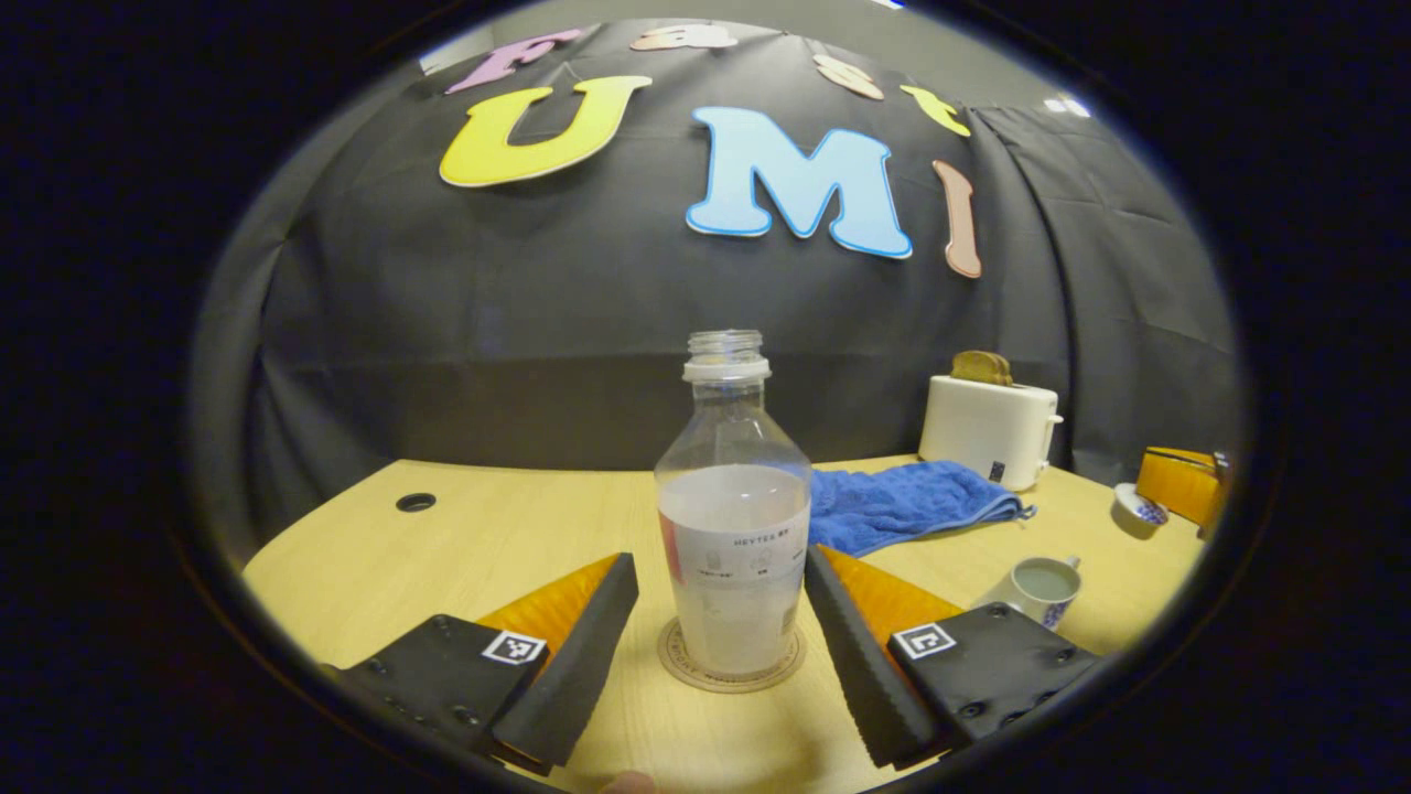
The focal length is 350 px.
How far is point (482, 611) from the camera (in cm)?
17.7
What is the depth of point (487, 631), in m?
0.063
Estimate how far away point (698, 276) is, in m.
0.443
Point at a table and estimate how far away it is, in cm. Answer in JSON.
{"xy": [463, 540], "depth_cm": 26.5}
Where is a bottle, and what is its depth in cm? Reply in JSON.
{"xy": [733, 518], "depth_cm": 11.0}
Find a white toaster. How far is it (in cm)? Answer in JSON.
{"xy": [990, 417], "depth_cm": 39.9}
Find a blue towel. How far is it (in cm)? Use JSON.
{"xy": [898, 504], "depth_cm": 33.8}
